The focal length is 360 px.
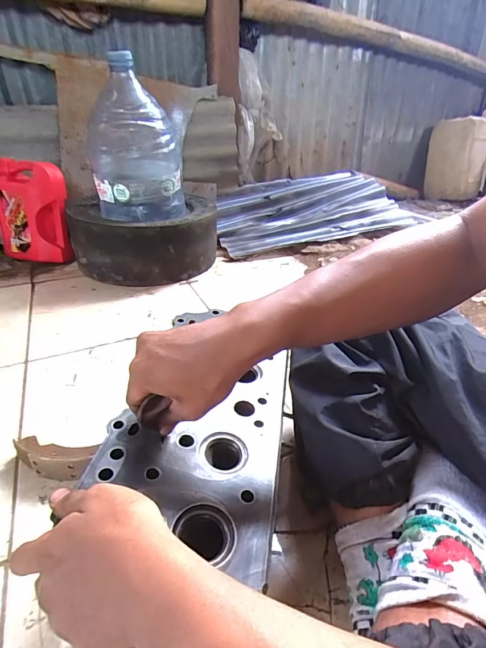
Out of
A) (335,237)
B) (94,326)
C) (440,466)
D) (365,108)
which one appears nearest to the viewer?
(440,466)

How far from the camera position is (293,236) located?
1.356 meters

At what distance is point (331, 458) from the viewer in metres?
0.368

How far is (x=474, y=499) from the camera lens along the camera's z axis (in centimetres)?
35.0

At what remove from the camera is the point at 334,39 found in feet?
4.798

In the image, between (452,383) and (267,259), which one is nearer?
(452,383)

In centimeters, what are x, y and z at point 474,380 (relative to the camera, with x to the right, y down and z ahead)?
(24.7, 6.0, 38.8)

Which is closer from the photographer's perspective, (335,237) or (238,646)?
(238,646)

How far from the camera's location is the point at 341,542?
0.370 metres

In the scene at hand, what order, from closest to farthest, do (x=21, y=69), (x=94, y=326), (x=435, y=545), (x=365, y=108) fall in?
(x=435, y=545)
(x=94, y=326)
(x=21, y=69)
(x=365, y=108)

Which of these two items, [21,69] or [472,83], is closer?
[21,69]

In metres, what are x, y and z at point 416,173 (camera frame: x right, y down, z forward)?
(1.014, -0.881, 2.123)

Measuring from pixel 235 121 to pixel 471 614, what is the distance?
1.506 m

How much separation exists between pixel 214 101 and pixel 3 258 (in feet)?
2.859

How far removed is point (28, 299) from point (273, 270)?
2.291 feet

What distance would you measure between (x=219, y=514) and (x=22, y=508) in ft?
0.970

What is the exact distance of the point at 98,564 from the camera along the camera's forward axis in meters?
0.210

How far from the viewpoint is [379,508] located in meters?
0.355

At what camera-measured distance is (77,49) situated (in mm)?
1146

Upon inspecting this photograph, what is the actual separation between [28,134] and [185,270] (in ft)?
2.117

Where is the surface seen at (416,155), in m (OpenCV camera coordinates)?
(0.994, -0.961, 2.074)

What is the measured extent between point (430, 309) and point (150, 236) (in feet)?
2.503

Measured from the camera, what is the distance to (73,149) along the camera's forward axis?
1.166m
